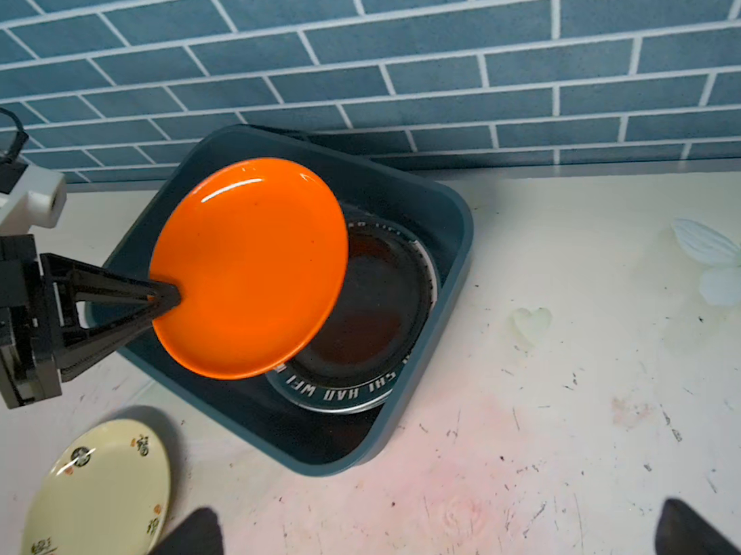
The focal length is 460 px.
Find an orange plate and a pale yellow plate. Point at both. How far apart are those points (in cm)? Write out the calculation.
Orange plate: pixel (250, 251), depth ~ 34.6 cm
Pale yellow plate: pixel (96, 516), depth ~ 42.5 cm
Gap in the image plane ~ 28.7 cm
Depth gap = 42.5 - 34.6 = 7.9 cm
Total distance = sqrt(gap in the image plane**2 + depth gap**2) = sqrt(28.7**2 + 7.9**2) = 29.8 cm
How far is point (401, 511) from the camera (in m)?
0.369
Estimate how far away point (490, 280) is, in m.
0.440
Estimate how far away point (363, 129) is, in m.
0.498
